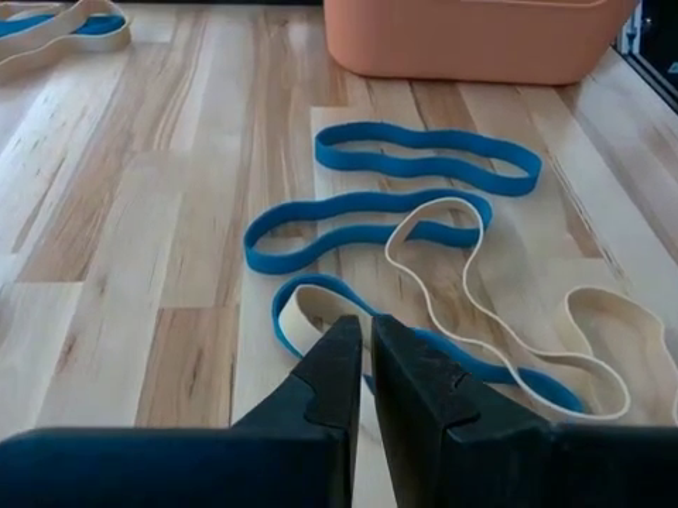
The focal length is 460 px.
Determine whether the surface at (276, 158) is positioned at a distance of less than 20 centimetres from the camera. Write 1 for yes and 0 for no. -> 0
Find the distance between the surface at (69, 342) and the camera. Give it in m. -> Approximately 0.226 metres.
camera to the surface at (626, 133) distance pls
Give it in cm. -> It's 37.3 centimetres away.
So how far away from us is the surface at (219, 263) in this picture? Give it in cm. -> Approximately 26.4 centimetres.
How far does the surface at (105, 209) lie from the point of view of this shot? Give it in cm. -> Looks like 28.7 centimetres.
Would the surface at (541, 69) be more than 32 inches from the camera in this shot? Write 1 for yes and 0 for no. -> 0
